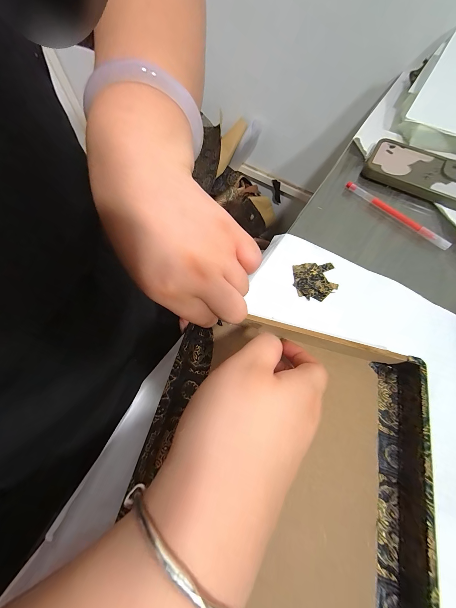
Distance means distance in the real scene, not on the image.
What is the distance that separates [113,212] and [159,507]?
0.528 feet

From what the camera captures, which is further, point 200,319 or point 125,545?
point 200,319

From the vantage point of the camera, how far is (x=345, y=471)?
0.20 meters

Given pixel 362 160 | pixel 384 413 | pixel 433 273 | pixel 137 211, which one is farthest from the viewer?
pixel 362 160

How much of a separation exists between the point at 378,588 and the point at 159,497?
19.6 centimetres

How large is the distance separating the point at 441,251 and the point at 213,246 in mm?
297

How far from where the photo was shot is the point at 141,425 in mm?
221

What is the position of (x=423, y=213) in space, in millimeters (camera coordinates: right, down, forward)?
(266, -122, 327)

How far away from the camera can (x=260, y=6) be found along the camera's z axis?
402 mm

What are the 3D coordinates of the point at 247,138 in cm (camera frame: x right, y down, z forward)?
(5.7, -49.1, 71.5)

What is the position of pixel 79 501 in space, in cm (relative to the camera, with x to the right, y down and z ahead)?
(-11.2, 14.9, 18.2)

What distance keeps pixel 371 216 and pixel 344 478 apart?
30.2 centimetres

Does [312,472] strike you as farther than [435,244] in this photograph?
No

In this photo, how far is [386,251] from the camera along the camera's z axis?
0.30 meters

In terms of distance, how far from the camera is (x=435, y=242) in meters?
0.29

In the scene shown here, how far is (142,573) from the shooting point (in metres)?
0.08

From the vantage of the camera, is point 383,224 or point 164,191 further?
point 383,224

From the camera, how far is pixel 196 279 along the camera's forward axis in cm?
16.0

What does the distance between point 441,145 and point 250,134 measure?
0.50 meters

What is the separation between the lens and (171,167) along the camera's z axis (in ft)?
0.53

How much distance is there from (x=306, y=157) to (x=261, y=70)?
0.24 meters

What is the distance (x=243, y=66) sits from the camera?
537 millimetres

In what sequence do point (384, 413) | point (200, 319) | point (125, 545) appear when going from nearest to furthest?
point (125, 545) < point (200, 319) < point (384, 413)
